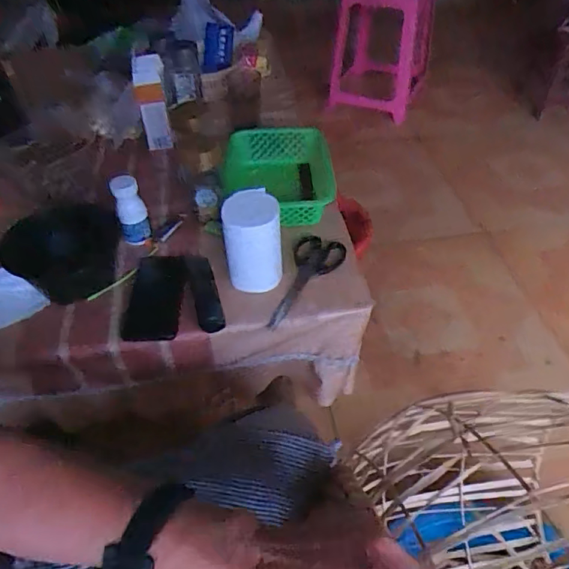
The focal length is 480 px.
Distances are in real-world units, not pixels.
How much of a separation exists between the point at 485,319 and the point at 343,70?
4.502 feet

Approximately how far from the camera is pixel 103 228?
0.772m

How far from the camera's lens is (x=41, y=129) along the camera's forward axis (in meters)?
0.964

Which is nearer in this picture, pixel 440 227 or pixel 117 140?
pixel 117 140

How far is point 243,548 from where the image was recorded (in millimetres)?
321

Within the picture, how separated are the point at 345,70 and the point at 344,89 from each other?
11.1 cm

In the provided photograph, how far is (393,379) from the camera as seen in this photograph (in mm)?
1145

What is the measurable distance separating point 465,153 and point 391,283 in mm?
698

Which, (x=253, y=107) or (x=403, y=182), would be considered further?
(x=403, y=182)

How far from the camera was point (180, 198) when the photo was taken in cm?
84.4

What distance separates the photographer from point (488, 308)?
123.0 centimetres

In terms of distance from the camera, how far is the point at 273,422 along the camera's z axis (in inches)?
20.44

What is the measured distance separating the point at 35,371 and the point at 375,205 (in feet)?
3.979

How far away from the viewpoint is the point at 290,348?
722 millimetres

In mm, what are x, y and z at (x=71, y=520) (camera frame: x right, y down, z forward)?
(-153, 169, 344)

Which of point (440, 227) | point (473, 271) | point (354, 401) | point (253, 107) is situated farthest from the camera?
point (440, 227)

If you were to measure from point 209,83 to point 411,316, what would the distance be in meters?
0.759

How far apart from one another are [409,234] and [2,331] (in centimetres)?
123.0

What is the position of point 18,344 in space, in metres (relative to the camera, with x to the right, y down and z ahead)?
(-0.378, 0.085, 0.682)

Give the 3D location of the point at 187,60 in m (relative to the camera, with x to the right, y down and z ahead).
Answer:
(-0.190, -0.438, 0.942)

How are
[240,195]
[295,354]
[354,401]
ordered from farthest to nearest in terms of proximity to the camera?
[354,401] > [295,354] > [240,195]

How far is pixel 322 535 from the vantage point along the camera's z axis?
32.3 cm
